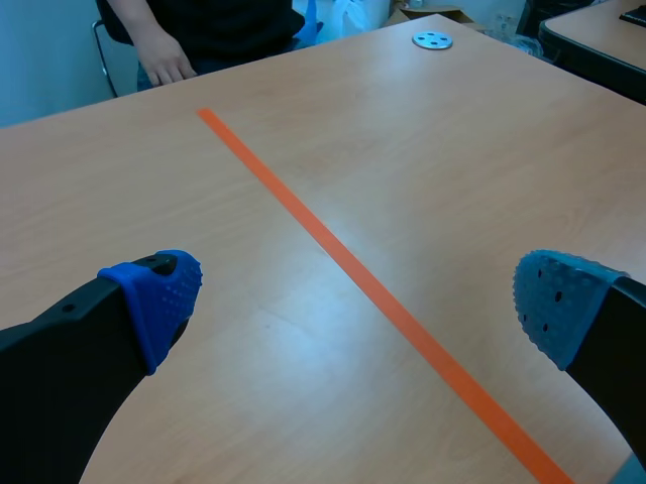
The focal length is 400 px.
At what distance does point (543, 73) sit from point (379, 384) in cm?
63.8

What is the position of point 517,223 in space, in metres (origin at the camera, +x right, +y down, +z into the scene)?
(0.211, -0.030, 0.436)

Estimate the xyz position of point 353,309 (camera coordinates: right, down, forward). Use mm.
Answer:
(25, 52, 356)

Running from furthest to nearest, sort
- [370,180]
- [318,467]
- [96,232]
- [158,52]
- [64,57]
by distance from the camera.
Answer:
[64,57] → [158,52] → [370,180] → [96,232] → [318,467]

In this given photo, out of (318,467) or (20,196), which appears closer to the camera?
(318,467)

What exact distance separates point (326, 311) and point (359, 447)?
0.377ft

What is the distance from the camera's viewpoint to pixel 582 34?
768 mm

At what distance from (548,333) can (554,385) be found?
27.5 centimetres

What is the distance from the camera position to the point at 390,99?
59.4 centimetres

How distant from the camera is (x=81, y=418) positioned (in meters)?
0.074

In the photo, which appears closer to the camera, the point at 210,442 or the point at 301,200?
the point at 210,442

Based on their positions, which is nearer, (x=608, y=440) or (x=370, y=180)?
(x=608, y=440)

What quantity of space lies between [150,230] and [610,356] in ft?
1.335

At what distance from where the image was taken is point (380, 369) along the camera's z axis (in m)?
0.320

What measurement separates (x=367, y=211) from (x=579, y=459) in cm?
28.3

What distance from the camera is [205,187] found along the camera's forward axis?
452 mm

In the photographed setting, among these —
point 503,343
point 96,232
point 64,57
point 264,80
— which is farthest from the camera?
point 64,57

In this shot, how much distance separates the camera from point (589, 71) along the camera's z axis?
741mm

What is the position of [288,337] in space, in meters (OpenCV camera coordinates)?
(-0.032, 0.073, 0.336)

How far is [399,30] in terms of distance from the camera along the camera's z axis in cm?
75.8

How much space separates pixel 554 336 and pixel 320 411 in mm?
237

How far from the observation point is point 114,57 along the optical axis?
922 millimetres

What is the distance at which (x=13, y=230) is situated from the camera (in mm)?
400
